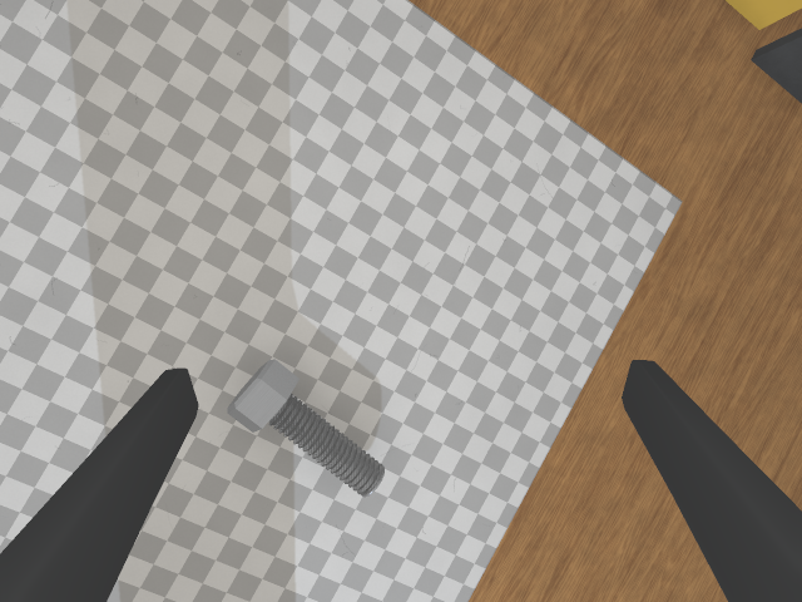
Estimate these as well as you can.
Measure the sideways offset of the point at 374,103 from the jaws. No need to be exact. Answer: Estimate: 13 mm to the left.
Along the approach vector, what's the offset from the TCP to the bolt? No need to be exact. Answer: The bolt: 81 mm.
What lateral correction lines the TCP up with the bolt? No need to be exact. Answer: I'd say 41 mm to the left.
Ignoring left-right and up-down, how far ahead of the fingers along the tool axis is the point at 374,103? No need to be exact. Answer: Close to 164 mm.
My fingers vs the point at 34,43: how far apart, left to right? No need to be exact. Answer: Best guess: 142 mm to the left.
